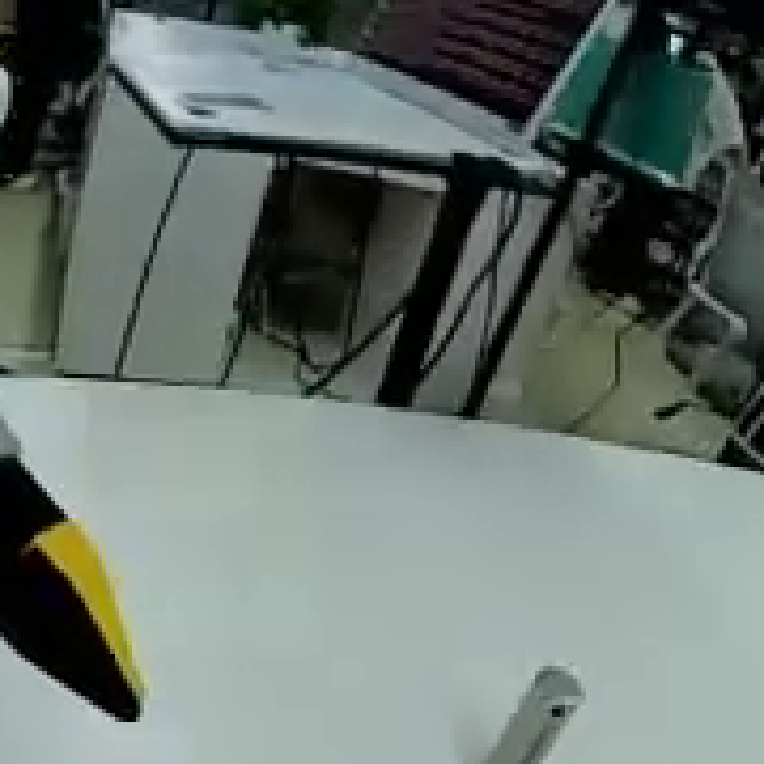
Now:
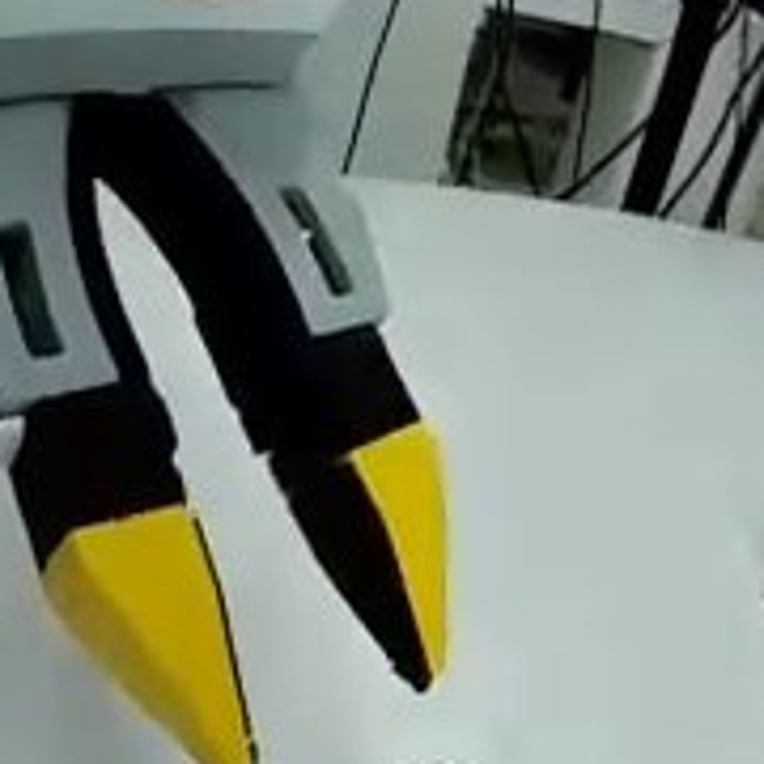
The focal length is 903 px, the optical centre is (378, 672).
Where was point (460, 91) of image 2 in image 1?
[251, 242]
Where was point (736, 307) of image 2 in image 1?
[452, 492]
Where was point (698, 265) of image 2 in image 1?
[418, 453]
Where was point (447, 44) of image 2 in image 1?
[238, 196]
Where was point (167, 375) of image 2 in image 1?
out of view
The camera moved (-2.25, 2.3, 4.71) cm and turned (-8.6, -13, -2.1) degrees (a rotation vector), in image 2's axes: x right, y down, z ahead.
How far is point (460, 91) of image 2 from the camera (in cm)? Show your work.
In image 1: (251, 242)
Lens distortion: too large to triangulate
Depth ≈ 162.2 cm
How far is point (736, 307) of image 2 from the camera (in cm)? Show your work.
In image 1: (452, 492)
Lens distortion: too large to triangulate
Depth ≈ 43.7 cm
